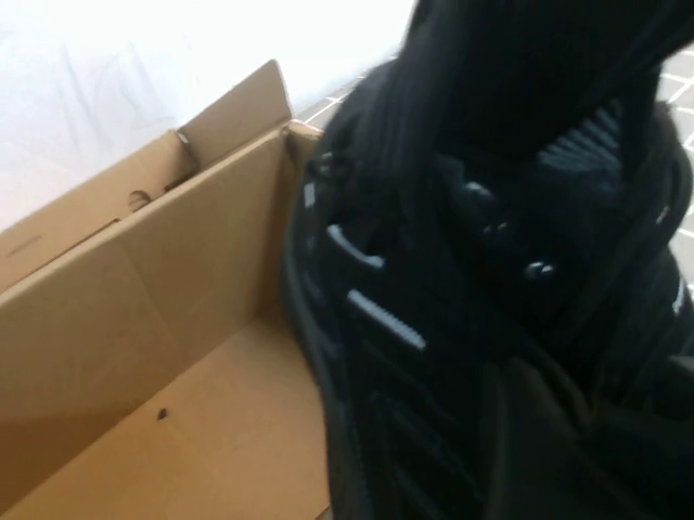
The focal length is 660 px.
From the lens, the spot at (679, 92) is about 569 millimetres away.
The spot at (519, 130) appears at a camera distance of 123 millimetres.
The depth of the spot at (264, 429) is 406 millimetres.
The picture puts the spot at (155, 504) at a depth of 383 millimetres.
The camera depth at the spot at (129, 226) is 372 millimetres.
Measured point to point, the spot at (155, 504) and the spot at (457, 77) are 339 millimetres apart.
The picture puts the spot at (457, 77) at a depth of 117 millimetres.
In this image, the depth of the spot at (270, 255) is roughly 455 millimetres.
